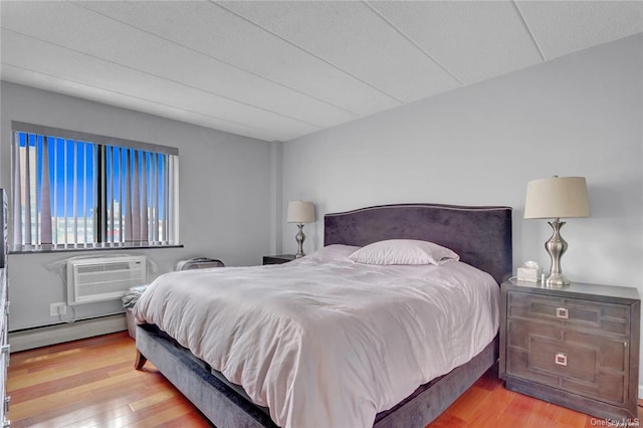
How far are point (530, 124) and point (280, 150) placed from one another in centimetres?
316

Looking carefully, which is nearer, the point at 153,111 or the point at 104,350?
the point at 104,350

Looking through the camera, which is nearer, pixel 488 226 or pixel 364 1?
pixel 364 1

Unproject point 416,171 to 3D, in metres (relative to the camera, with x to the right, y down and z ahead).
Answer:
(0.93, -0.42, 3.26)

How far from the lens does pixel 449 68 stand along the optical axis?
2.57 metres

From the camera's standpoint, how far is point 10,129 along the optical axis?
2.84 m

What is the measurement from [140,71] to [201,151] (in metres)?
1.51

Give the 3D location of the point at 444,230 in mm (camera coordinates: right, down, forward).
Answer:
(1073, 145, 2914)

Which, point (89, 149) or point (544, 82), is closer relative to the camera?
point (544, 82)

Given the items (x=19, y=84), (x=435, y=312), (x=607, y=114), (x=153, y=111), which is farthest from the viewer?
(x=153, y=111)

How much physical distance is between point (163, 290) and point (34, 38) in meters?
1.80

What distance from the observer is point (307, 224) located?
4426mm

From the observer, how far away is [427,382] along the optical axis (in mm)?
1555

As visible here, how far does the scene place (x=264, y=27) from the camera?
6.64ft

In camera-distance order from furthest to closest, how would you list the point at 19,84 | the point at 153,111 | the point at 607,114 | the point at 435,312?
the point at 153,111, the point at 19,84, the point at 607,114, the point at 435,312

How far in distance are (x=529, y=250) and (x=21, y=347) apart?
4233mm

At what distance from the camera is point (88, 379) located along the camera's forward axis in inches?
92.7

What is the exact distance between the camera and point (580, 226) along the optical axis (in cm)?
233

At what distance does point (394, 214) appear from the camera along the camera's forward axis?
3.29 metres

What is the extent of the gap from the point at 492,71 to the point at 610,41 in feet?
2.30

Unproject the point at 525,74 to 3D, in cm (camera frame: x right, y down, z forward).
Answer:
(158, -107, 258)

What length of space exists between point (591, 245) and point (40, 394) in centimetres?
376

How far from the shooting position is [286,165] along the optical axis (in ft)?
15.6
